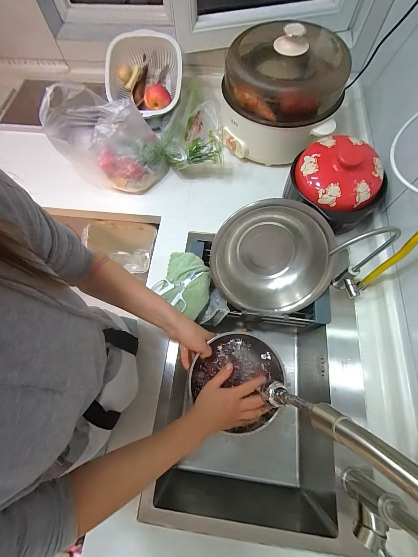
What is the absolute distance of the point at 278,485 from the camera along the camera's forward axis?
619 mm

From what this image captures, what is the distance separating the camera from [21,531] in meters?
0.243

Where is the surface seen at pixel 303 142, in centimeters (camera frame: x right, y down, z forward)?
(27.0, -38.9, 69.9)

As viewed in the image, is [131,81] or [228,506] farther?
[131,81]

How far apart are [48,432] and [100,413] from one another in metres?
0.193

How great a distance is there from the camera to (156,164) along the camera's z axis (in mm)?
733

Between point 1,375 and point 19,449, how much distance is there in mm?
73

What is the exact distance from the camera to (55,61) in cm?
90.7

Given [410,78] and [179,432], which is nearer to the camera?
[179,432]

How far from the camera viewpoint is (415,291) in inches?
20.65

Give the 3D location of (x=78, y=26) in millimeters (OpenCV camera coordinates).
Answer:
(-472, -909, 880)

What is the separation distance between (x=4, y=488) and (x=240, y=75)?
852mm

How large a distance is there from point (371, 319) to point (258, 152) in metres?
0.569

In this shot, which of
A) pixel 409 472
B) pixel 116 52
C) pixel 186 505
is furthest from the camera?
pixel 116 52

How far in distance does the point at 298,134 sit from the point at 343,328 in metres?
0.541

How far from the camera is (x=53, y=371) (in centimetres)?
24.9

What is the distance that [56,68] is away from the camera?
3.044 feet

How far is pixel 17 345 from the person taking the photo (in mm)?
224

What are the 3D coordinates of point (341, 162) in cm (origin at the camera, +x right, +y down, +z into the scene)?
(30.9, -26.9, 56.7)

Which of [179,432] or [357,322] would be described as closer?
[179,432]

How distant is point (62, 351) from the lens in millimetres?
269

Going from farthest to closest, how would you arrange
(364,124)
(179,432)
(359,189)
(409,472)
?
(364,124) > (359,189) > (179,432) > (409,472)

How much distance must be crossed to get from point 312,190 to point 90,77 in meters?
0.934
